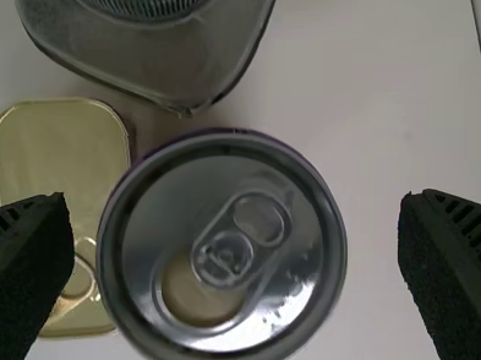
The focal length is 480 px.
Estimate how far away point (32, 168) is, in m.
0.196
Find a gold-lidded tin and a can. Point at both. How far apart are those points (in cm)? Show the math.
Gold-lidded tin: at (66, 145), depth ≈ 19.6 cm
Can: at (224, 251), depth ≈ 10.6 cm
Gap in the image plane ≈ 7.9 cm
Depth gap = 19.6 − 10.6 = 9.0 cm
Total distance = √(gap in the image plane² + depth gap²) = √(7.9² + 9.0²) = 12.0 cm
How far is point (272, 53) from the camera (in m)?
0.254
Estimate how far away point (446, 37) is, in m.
0.268
